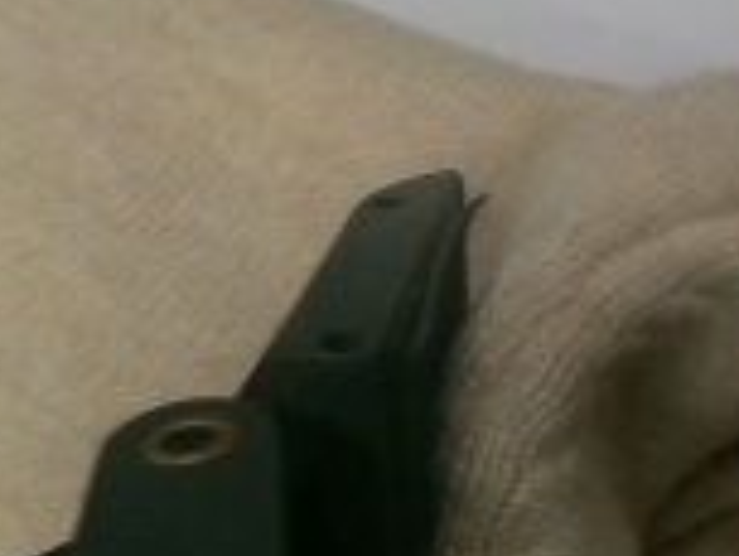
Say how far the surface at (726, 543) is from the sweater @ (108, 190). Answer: 0.097 m
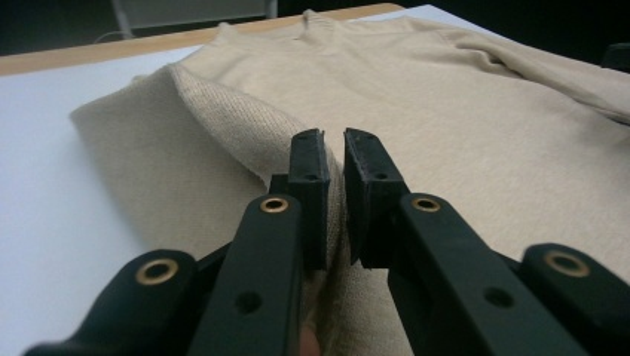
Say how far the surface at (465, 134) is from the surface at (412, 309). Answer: 0.291 m
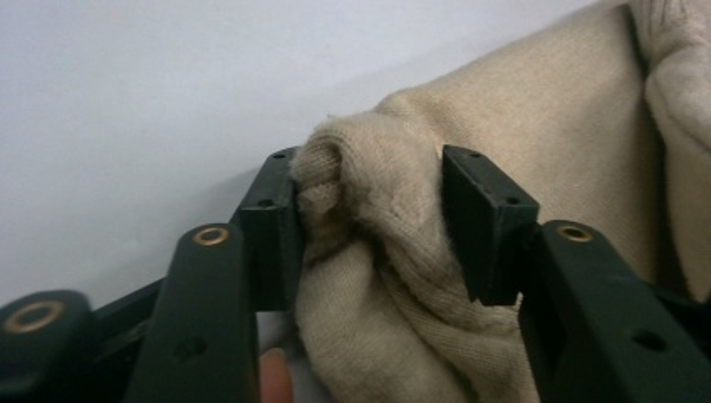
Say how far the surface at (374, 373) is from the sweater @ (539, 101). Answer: 0.129 m
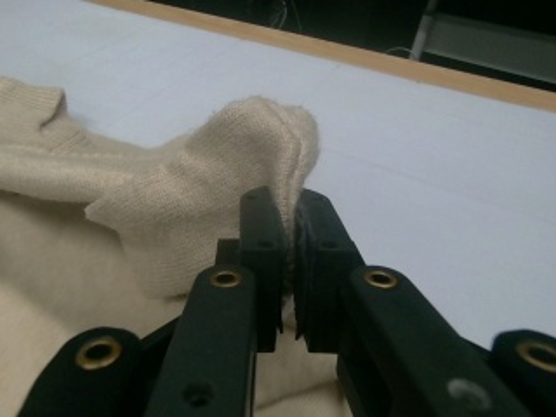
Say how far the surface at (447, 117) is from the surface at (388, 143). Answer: 0.074 m
